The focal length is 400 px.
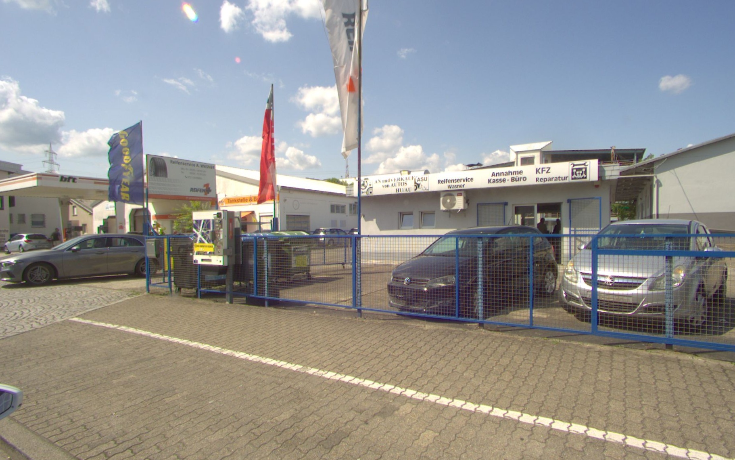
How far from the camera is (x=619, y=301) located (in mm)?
5022

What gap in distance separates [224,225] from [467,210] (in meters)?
9.77

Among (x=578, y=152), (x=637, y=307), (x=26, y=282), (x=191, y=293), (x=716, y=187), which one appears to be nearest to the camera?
(x=637, y=307)

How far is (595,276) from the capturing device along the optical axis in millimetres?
4519

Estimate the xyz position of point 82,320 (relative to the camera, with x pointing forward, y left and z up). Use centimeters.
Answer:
(677, 482, -147)

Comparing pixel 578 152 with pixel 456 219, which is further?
pixel 578 152

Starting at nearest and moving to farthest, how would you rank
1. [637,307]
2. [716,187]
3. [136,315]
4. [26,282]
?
1. [637,307]
2. [136,315]
3. [26,282]
4. [716,187]

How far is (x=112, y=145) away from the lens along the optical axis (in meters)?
16.9

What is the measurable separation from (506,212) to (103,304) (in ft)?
39.9

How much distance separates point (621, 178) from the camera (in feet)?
39.1

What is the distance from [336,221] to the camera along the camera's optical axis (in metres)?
36.2

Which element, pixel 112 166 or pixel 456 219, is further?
pixel 112 166

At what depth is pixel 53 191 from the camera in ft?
94.4

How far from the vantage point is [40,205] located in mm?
49726

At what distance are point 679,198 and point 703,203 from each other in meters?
1.35

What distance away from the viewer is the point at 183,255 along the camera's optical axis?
29.1 ft

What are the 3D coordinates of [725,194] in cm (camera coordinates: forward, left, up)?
(2551, -2334, 224)

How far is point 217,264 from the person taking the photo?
25.1 ft

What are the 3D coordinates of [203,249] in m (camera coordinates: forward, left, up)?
(7.86, 3.22, -0.37)

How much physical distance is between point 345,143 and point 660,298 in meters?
4.89

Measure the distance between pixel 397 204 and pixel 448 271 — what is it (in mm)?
11074

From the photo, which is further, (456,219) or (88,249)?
(456,219)

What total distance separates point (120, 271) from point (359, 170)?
33.7 ft
